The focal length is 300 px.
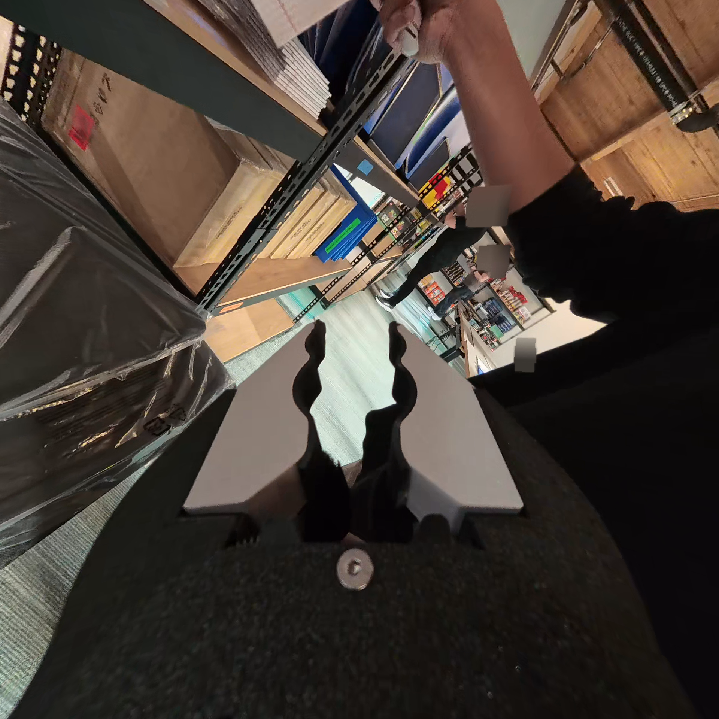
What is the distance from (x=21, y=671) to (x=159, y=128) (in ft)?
4.05

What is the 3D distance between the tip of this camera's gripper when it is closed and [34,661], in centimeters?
116.2

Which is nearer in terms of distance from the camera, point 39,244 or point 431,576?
point 431,576

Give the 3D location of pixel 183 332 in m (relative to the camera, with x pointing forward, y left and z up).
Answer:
(0.648, 0.379, 0.058)

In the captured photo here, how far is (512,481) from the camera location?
0.222 ft

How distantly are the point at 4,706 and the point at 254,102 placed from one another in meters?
1.24

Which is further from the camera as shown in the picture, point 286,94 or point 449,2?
point 286,94

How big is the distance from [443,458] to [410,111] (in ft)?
2.85

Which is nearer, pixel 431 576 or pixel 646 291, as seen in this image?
pixel 431 576

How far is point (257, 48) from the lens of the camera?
0.35 meters

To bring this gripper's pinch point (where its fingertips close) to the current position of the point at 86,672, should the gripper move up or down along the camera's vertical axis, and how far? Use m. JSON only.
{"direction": "down", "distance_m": 0.057}

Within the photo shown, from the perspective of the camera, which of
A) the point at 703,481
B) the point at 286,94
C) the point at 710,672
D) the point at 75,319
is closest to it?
the point at 710,672

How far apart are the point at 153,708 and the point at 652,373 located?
36.4cm

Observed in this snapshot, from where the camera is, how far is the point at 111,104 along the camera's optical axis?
25.64 inches

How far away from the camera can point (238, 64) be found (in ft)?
1.00

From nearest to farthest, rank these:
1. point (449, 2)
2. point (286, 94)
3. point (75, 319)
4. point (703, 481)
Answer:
1. point (703, 481)
2. point (449, 2)
3. point (286, 94)
4. point (75, 319)

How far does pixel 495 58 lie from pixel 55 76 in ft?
3.07

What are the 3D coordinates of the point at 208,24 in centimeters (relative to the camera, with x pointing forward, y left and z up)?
(28.8, 14.5, 32.0)

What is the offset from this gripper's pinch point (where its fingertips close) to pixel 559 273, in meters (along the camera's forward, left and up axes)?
(0.246, -0.264, 0.099)

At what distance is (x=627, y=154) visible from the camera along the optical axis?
391.6 cm

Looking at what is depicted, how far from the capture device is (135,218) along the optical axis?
73.6 cm

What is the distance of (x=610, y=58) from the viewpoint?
324.1cm

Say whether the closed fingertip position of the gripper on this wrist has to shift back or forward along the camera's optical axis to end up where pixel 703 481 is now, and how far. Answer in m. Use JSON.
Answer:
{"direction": "forward", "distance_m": 0.040}

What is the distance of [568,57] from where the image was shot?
3390 millimetres

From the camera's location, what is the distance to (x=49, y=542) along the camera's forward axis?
809 millimetres

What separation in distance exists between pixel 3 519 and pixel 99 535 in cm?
52.5

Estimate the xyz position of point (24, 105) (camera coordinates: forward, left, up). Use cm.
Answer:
(69.0, 76.6, 58.1)
